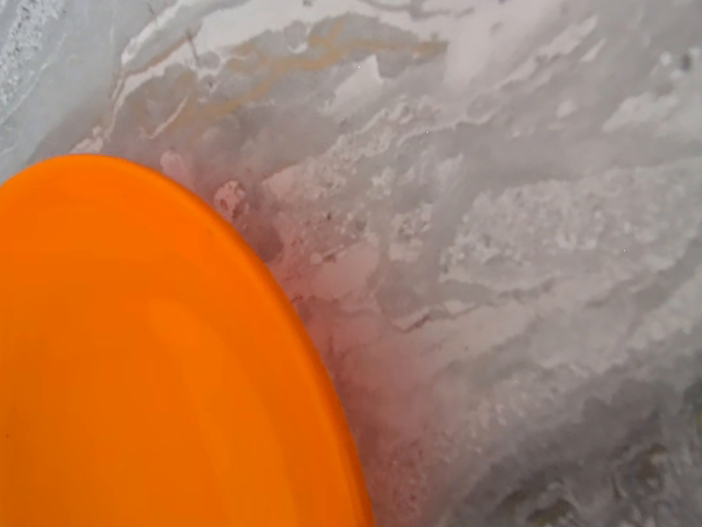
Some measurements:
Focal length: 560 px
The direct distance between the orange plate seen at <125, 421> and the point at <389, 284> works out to seventy millimetres.
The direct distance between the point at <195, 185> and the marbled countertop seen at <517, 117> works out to seventy-five millimetres.
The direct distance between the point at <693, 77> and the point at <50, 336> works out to one hundred forty-two millimetres.
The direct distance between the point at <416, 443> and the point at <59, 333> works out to eighty-eight millimetres.
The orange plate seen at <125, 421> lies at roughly one hundred thirty-two millimetres from the camera.
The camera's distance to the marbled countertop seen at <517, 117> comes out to ninety-six millimetres.
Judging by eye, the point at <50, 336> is one hundred thirty-nine millimetres from the camera.
